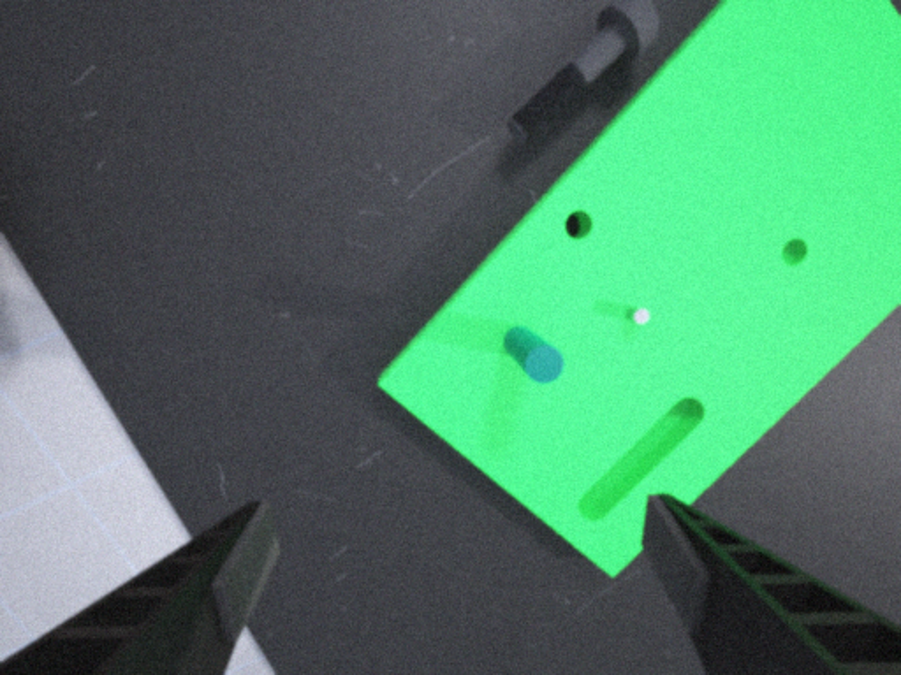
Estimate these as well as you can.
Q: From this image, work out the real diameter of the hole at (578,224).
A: 0.010 m
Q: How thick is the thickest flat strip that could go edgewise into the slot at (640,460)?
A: 0.014 m
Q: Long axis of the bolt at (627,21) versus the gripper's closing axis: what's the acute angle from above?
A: 41°
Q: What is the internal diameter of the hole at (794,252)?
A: 0.010 m
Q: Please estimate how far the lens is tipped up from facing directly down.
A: 12°
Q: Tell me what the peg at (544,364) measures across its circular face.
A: 0.012 m
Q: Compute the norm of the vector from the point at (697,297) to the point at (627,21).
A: 0.096 m
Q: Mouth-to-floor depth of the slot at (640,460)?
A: 0.009 m
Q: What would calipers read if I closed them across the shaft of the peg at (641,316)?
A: 0.005 m
